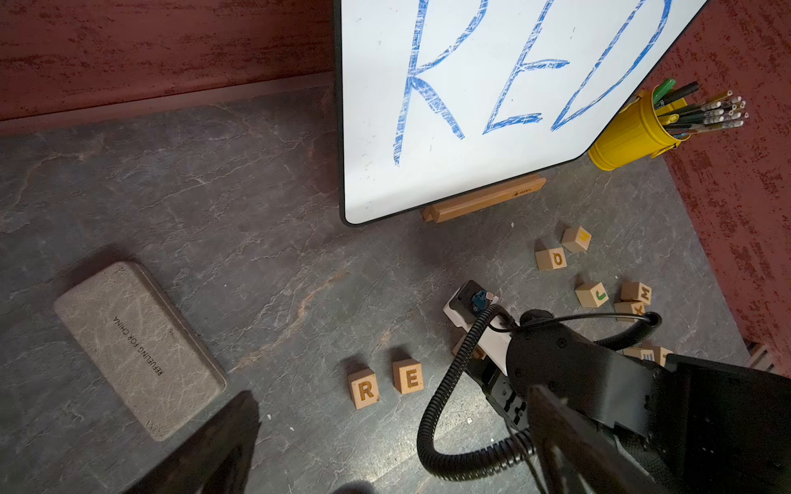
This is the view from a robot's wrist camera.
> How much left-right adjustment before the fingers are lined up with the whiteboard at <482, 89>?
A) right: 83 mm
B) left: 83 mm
A
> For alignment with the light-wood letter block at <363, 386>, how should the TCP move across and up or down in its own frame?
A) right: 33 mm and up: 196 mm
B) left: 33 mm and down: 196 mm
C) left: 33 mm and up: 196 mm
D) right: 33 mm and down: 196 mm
B
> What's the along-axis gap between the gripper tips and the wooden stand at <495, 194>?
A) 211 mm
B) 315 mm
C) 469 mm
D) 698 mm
B
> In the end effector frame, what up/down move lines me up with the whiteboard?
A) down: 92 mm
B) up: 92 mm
B
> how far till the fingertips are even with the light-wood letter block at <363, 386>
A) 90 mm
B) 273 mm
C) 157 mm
C
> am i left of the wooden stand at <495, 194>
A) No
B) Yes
B
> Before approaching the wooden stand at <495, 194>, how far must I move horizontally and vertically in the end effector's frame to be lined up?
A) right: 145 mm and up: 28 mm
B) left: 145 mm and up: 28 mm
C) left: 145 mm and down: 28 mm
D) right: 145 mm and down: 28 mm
D
